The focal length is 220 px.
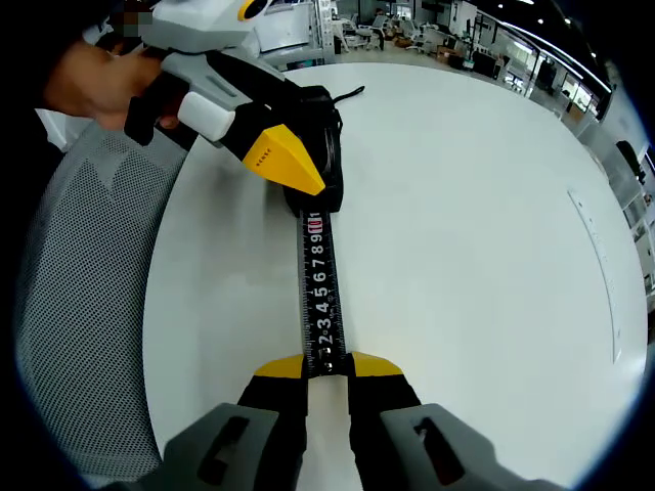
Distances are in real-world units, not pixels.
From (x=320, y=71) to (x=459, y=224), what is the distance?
1.391 feet

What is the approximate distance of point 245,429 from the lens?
46mm

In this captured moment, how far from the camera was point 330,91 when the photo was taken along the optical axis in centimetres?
27.8

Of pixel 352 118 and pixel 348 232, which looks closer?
pixel 348 232

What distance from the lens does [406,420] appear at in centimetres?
4.9

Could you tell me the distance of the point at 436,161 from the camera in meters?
0.192

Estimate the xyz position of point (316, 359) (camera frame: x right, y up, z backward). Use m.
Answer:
(-0.008, -0.060, -0.111)

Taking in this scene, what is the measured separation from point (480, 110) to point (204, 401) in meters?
0.534

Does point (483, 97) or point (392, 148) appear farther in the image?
point (483, 97)

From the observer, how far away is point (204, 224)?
178 millimetres

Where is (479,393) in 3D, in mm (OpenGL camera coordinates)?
(104, -99, -102)

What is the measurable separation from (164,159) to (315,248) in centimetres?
27.4

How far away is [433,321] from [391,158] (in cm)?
15.6

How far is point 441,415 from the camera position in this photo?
48mm

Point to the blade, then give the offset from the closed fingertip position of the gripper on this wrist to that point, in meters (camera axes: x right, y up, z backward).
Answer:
(316, 275), offset (-0.013, 0.048, -0.008)

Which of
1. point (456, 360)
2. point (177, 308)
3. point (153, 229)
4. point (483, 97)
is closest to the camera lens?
point (456, 360)

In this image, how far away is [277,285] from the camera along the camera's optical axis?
148 millimetres

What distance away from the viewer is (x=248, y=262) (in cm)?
15.8
